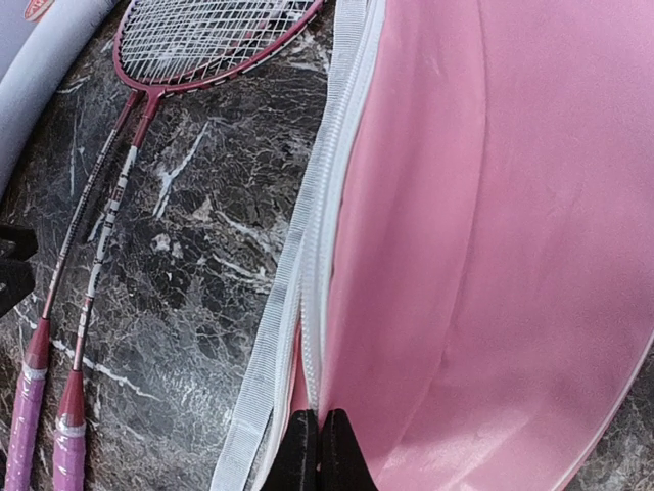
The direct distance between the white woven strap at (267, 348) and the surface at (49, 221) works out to 9 inches.
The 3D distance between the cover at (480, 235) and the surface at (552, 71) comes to 4 inches.
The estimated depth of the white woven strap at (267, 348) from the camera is 7 inches.
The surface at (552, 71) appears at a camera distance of 6 inches.
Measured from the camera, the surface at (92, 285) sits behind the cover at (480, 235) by 2 inches.
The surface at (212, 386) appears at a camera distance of 7 inches.
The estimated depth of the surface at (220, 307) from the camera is 7 inches.
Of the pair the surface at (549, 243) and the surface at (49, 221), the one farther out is the surface at (49, 221).
